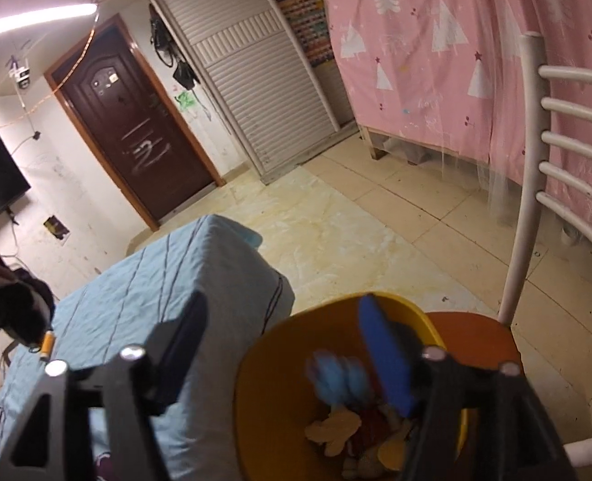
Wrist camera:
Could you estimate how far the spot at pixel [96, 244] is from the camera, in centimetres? 195 centimeters
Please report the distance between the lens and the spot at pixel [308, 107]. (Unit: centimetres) 202 centimeters
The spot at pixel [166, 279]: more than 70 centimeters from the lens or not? No
